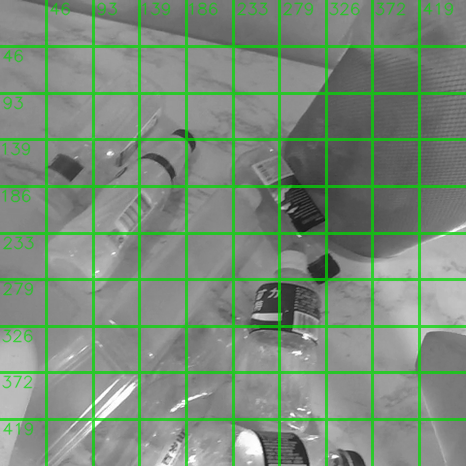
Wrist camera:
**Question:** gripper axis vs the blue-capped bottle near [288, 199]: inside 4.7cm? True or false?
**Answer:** False

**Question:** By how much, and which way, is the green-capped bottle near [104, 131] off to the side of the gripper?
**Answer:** 11.5cm to the left

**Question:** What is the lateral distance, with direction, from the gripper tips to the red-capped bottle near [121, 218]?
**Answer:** 9.0cm to the left

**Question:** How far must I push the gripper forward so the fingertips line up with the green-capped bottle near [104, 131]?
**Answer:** 27.9cm

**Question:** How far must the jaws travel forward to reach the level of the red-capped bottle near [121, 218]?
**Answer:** 21.4cm

